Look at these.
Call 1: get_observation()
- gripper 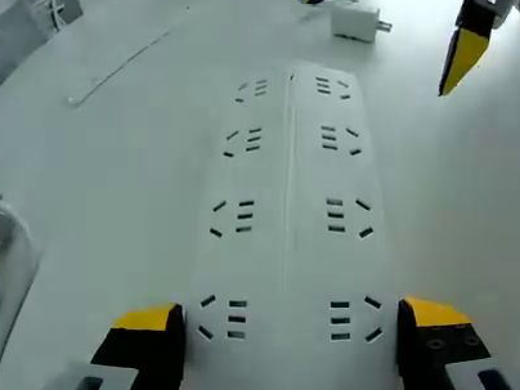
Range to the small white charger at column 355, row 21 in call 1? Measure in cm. 22.5 centimetres
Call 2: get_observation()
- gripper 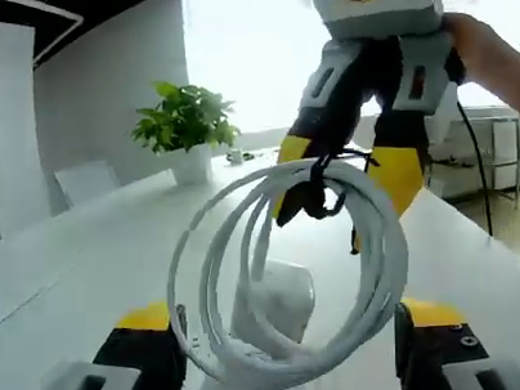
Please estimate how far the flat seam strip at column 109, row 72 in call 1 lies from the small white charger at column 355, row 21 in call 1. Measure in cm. 29.6 centimetres
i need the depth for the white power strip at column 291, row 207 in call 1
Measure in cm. 11.6 centimetres
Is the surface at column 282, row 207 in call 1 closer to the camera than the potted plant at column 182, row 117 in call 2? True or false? True
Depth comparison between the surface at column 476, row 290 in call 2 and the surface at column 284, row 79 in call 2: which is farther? The surface at column 284, row 79 in call 2
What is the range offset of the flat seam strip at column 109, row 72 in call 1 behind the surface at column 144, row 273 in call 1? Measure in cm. 13.7 centimetres
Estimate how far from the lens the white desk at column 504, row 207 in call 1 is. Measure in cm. 12.7 centimetres
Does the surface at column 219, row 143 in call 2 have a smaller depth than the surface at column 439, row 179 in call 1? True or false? False
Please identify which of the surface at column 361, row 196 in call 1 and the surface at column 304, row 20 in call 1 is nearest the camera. The surface at column 361, row 196 in call 1
